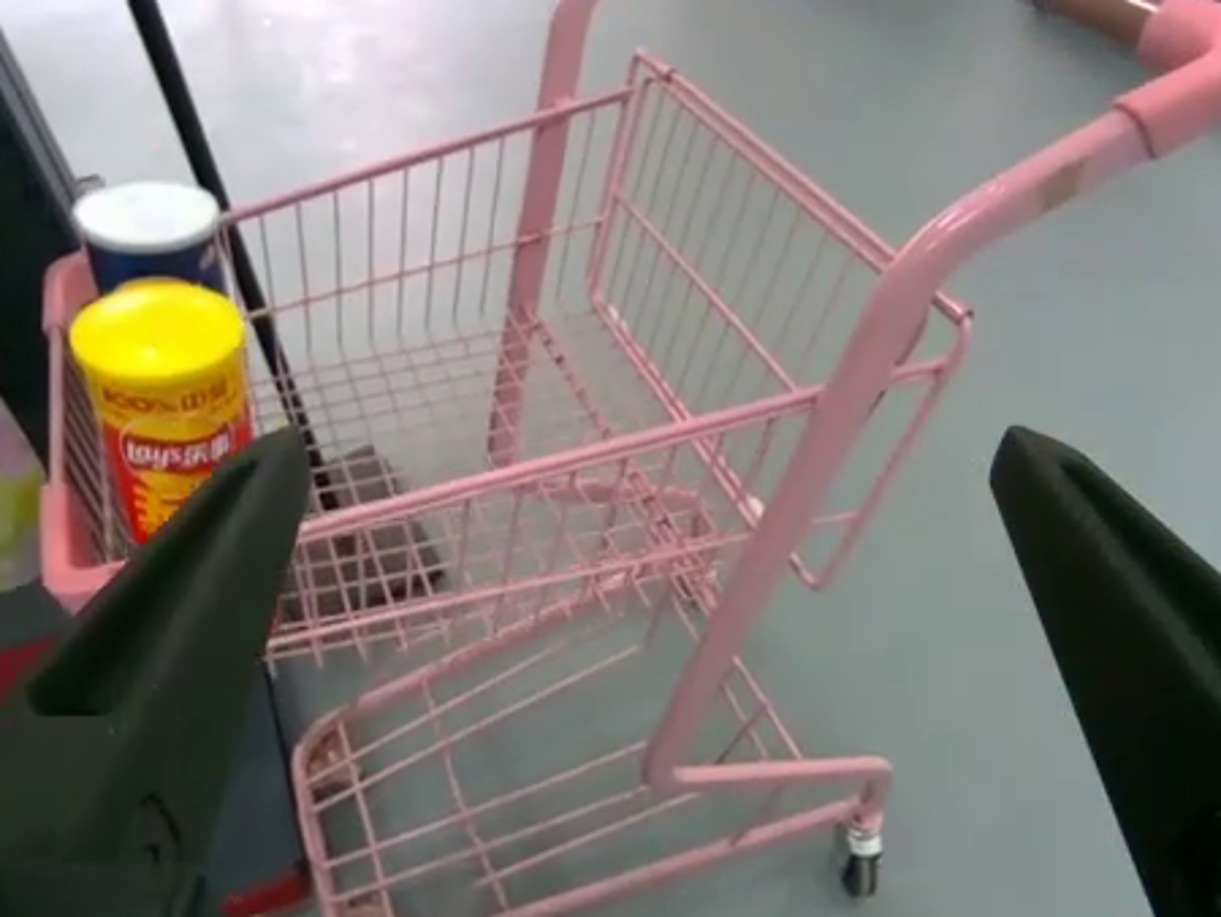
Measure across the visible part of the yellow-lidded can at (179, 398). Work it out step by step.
True size ~ 6.3 cm
Edges: (101, 423), (246, 377)
Size in pixels = sqrt((246 - 101)**2 + (423 - 377)**2) = 152 px
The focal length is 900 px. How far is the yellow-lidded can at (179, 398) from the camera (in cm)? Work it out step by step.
Depth = focal length * true size / size in pixels = 900 * 6.3 / 152 = 37.3 cm
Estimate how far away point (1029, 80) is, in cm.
248.0
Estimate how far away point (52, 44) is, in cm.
234.3
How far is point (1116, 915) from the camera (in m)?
0.979
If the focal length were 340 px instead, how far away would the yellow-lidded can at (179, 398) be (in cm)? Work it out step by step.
Depth = focal length * true size / size in pixels = 340 * 6.3 / 152 = 14.1 cm
